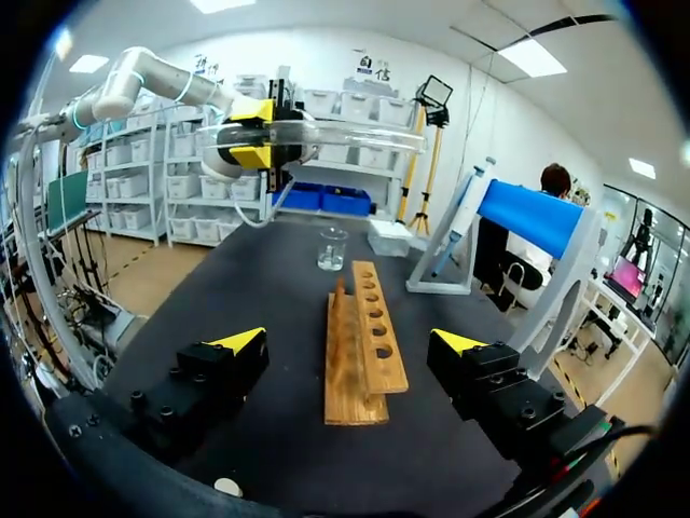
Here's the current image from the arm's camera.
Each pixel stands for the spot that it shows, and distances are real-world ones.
Distance between the spot at pixel (392, 350) and the spot at pixel (513, 250) please
Roughly is fine. Don't use digits.
one hundred twenty-two centimetres
Say whether the spot at pixel (349, 106) is located less than 80 centimetres from the camera that shot this.
nope
Tell me the distance from the viewpoint to the spot at pixel (250, 324). Roughly is fine. Don't use digits.
thirty-one centimetres
Guess how far the spot at pixel (513, 250) is from the lens. Roughly is fine. Don't use digits.
one hundred four centimetres
